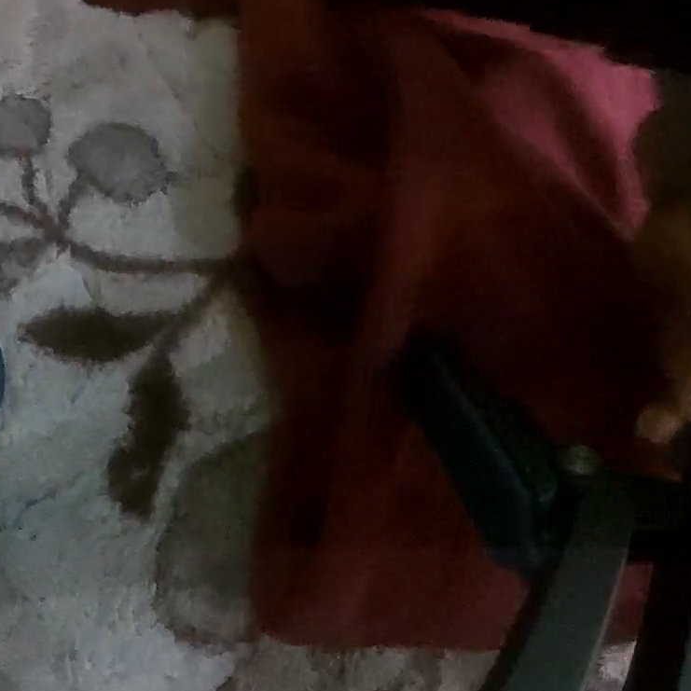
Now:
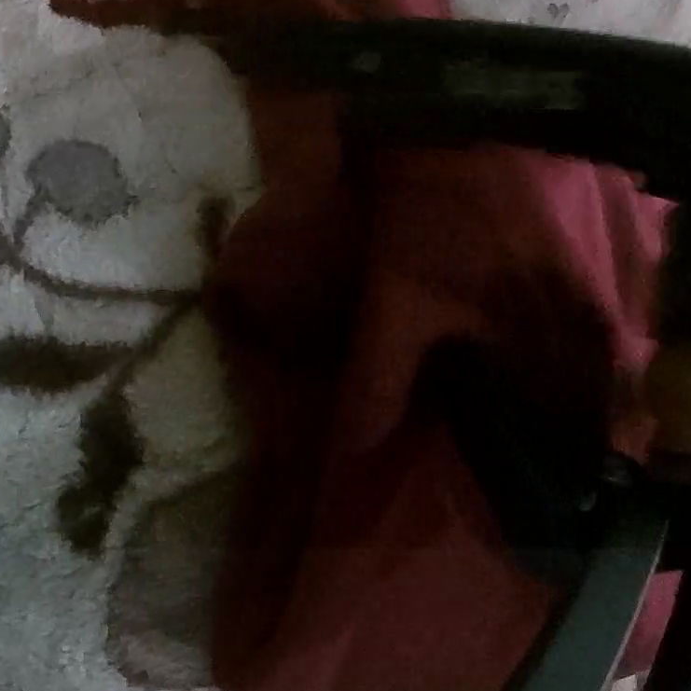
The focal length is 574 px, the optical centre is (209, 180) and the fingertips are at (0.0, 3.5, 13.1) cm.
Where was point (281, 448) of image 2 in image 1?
[315, 404]
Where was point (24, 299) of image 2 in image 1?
[72, 275]
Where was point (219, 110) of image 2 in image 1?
[249, 86]
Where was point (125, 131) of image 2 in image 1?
[161, 112]
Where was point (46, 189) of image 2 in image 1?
[87, 172]
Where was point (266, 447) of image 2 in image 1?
[301, 404]
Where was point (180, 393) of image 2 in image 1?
[222, 356]
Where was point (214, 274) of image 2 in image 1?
[247, 243]
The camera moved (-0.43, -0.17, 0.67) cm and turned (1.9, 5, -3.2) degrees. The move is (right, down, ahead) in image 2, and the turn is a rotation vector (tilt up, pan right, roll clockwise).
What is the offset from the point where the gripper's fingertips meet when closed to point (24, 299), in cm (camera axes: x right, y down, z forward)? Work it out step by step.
In image 1: (72, 275)
Lens distortion: too large to triangulate
Estimated depth ≈ 12.1 cm
Right of the camera ≈ -4.1 cm
Down from the camera ≈ 2.6 cm
From the fingertips = (right, down, depth) − fingertips = (-4.1, 2.6, 12.1) − (0.0, 3.5, 13.1) = (-4.1, -0.9, -1.0) cm
Between the fingers? maybe
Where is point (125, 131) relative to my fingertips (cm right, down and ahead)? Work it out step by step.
In image 1: (161, 112)
Lens distortion: small
Without the rotation = (161, 112) rotated by (-1.9, -5, 3.2) degrees = (114, 127)
Disparity in x = 114 − 125 = -11 px
Pixels from centre = 114 − 209 = -95 px
Depth = (focal length × move right − pixels from centre × move ahead) ÷ disparity = (574 × (-0.43) − (-95) × 0.67) ÷ (-11) = (-246.82 − (-63.65)) ÷ (-11) = -183.17 ÷ (-11) = 16.7 cm
Right of the camera = (x − centre x) × depth ÷ focal length = (125 − 209) × 16.7 ÷ 574 = -2.4 cm
Down from the camera = (y − centre y) × depth ÷ focal length = (131 − 180) × 16.7 ÷ 574 = -1.4 cm
From the fingertips = (right, down, depth) − fingertips = (-2.4, -1.4, 16.7) − (0.0, 3.5, 13.1) = (-2.4, -4.9, 3.6) cm
Between the fingers? no
